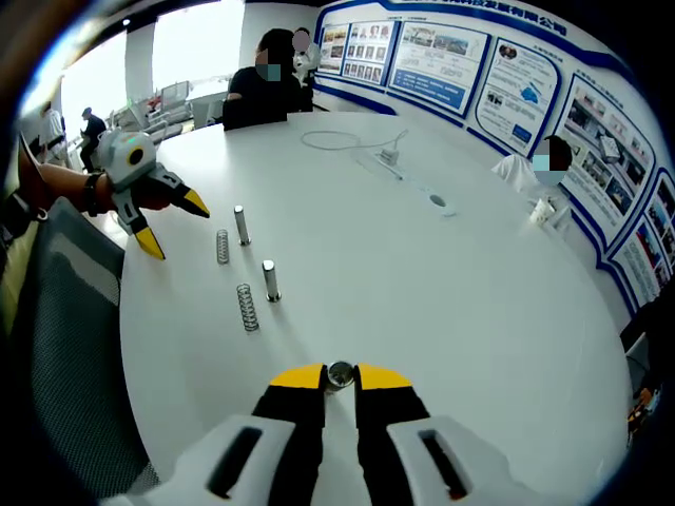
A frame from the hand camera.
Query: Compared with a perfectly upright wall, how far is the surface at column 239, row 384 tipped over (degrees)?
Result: roughly 90°
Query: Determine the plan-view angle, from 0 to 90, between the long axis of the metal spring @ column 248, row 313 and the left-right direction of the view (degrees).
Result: roughly 66°
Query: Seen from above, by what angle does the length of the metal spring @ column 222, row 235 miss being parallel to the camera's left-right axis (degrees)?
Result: roughly 67°
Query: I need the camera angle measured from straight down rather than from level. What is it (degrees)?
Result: roughly 42°
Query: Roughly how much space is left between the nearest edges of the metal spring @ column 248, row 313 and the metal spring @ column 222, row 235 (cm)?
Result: roughly 4 centimetres
